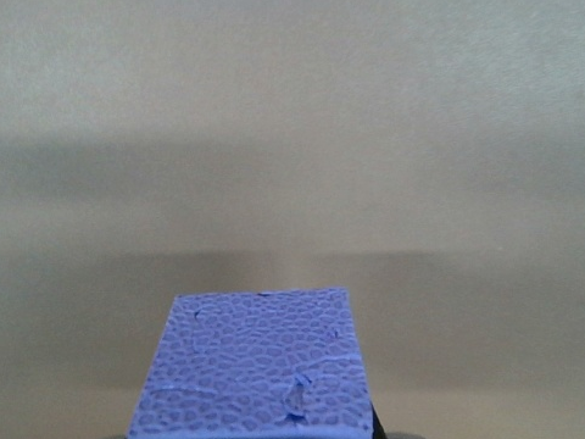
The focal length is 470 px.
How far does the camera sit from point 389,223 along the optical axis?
0.800 feet

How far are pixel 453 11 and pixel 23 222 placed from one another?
24.3cm

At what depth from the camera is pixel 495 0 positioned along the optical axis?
21.8cm

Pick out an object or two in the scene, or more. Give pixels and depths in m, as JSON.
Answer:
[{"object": "purple block", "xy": [252, 395], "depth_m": 0.115}]

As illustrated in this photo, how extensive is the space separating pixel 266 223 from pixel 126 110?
90mm

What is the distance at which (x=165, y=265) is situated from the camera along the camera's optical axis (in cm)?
25.5

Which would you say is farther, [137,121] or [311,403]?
[137,121]

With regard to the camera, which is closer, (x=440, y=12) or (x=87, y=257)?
(x=440, y=12)

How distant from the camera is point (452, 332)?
0.840 ft

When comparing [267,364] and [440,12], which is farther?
[440,12]

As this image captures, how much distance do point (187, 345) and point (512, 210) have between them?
18.2 centimetres

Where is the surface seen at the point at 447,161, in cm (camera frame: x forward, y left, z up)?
(23.6, -7.7, 2.9)

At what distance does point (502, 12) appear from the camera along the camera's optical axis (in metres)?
0.219

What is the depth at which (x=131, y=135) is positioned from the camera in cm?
24.0

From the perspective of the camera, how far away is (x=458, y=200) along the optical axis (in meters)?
0.240

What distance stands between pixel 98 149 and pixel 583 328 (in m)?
0.275

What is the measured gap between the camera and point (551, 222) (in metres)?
0.240

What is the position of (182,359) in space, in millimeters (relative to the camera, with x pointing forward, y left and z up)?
(129, 30, -38)
